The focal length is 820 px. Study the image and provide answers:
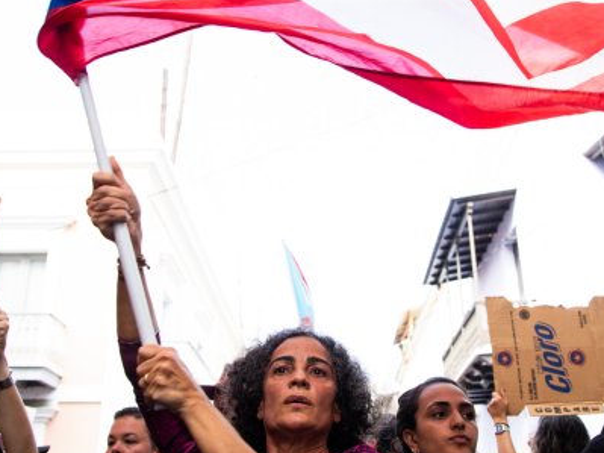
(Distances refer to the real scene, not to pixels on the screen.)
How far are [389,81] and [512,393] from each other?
2.19 meters

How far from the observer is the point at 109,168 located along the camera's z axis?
230cm

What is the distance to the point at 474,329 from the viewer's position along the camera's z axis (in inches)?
734

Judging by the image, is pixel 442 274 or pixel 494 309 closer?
pixel 494 309

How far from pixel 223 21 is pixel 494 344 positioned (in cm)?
269

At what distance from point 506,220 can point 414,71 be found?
19.2m

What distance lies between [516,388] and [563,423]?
62 centimetres

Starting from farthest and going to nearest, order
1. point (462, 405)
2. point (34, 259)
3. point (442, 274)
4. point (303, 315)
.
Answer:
1. point (442, 274)
2. point (34, 259)
3. point (303, 315)
4. point (462, 405)

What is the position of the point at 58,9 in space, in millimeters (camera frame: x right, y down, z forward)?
(-772, -687, 2649)

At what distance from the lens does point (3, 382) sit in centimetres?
282

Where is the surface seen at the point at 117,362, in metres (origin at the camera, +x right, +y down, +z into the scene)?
(-3.82, 2.83, 17.20)

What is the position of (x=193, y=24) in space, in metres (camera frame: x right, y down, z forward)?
(-0.37, -0.68, 2.79)

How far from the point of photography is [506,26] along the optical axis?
11.6 ft

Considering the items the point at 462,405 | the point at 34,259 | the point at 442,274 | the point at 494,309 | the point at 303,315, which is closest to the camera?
the point at 462,405

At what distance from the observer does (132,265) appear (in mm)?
2148

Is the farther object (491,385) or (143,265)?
(491,385)

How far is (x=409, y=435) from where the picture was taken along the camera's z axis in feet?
11.2

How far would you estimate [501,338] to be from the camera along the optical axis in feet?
15.3

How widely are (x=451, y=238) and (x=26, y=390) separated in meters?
11.7

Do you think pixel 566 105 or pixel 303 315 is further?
pixel 303 315

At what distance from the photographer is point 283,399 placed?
8.00ft

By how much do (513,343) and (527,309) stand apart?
231mm

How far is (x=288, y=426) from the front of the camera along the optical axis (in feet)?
7.75
